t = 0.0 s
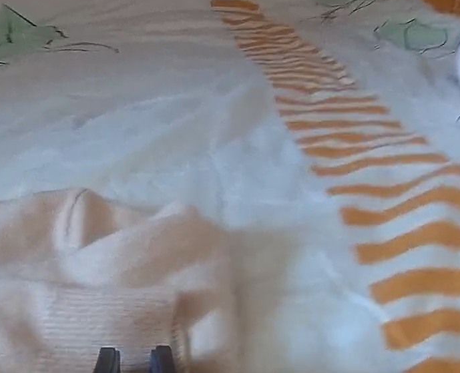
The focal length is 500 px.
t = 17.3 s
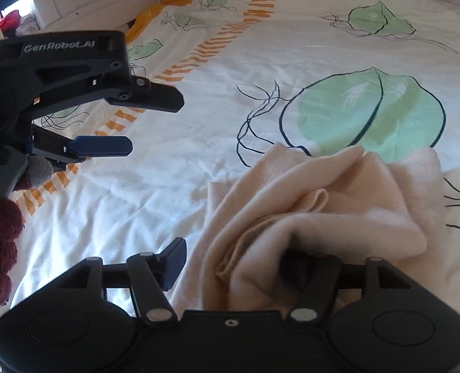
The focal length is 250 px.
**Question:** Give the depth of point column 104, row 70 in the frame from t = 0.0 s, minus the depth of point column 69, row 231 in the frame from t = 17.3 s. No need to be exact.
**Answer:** 26 centimetres

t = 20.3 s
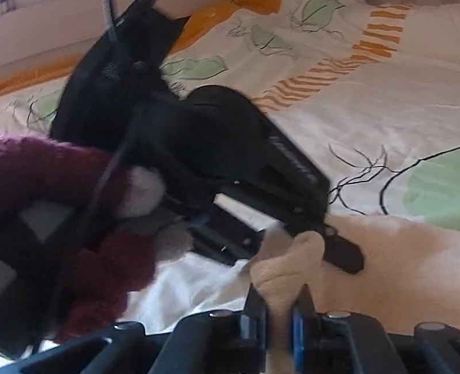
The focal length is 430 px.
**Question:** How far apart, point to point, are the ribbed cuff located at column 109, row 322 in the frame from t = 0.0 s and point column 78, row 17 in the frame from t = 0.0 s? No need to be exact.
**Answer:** 81 centimetres

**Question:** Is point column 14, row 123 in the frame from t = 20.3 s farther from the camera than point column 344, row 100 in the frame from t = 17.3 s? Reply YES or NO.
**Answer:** YES

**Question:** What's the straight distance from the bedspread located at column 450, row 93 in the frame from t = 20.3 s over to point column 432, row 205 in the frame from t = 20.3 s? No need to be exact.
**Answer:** 36 centimetres

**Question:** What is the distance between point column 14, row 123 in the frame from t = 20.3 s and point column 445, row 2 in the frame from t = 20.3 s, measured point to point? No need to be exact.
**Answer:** 103 centimetres

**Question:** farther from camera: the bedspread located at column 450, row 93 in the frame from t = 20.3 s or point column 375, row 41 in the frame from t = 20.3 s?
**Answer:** Point column 375, row 41 in the frame from t = 20.3 s

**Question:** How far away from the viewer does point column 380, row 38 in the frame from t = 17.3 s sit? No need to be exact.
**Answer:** 43 centimetres

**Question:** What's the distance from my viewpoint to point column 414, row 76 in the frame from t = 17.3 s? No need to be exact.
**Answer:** 29 centimetres

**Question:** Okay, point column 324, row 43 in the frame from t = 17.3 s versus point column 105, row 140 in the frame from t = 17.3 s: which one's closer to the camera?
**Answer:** Point column 105, row 140 in the frame from t = 17.3 s

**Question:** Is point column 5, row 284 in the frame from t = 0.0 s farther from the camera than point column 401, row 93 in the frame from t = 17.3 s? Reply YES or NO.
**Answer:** NO

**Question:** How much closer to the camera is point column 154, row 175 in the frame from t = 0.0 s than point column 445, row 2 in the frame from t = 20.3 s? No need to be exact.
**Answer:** 67 centimetres

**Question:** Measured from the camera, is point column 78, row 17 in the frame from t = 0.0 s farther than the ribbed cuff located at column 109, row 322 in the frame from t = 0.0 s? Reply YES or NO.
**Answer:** YES

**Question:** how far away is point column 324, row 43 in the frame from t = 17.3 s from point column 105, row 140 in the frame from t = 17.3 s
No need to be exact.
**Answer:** 50 centimetres

